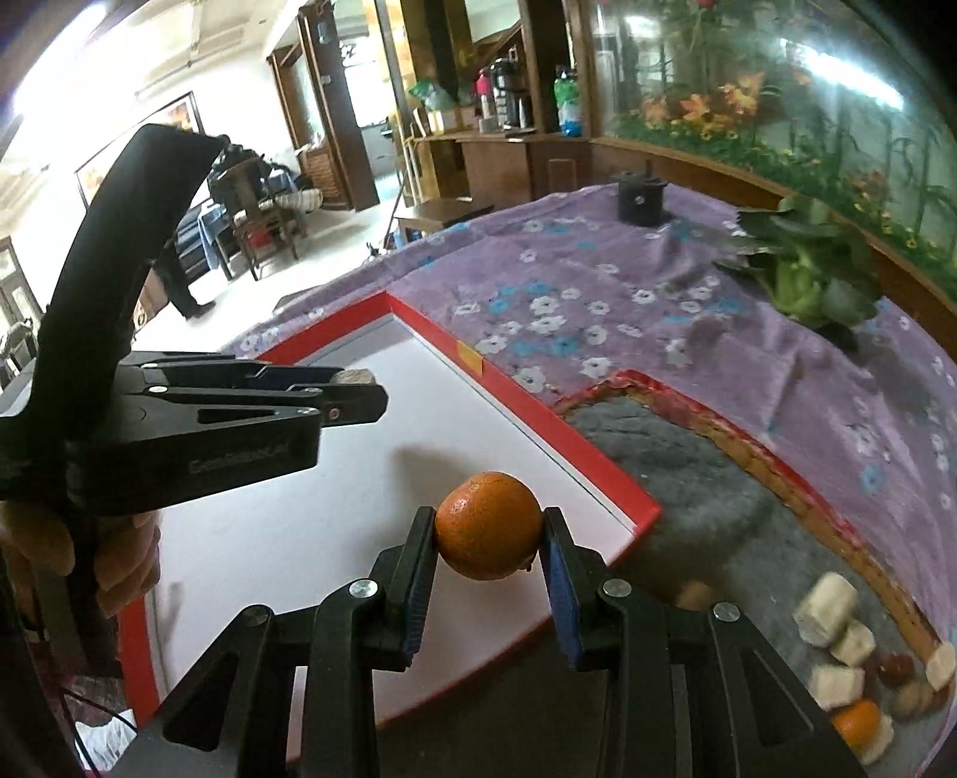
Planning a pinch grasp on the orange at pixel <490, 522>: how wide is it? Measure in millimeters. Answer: 33
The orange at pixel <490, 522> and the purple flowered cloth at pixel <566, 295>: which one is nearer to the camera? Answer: orange
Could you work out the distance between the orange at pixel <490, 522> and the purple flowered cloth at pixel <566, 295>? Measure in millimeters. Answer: 240
